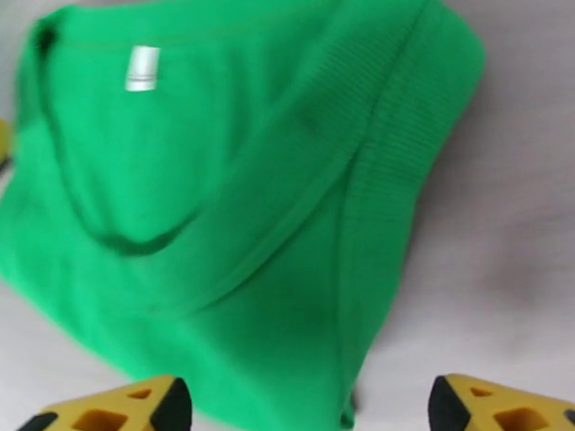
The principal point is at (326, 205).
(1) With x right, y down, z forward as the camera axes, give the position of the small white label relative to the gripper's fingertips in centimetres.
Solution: (-7.2, -10.8, 5.4)
